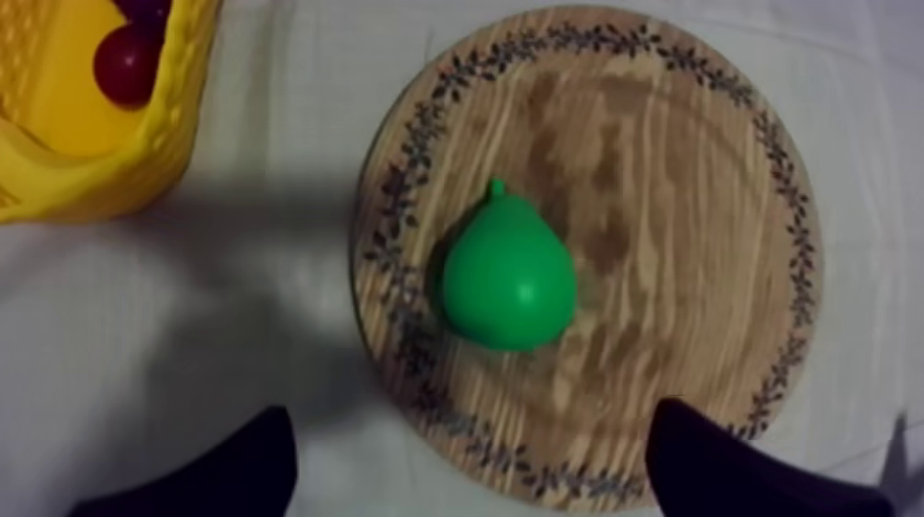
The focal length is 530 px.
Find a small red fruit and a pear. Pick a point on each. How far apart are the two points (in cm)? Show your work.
Small red fruit: pixel (127, 63), depth ≈ 26.4 cm
Pear: pixel (508, 275), depth ≈ 25.5 cm
Offset across the image ≈ 26.3 cm
Depth offset = 26.4 − 25.5 = 0.9 cm
Total distance = √(offset across the image² + depth offset²) = √(26.3² + 0.9²) = 26.3 cm
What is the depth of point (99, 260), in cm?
28.7
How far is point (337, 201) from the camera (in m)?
0.308
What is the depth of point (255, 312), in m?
0.302
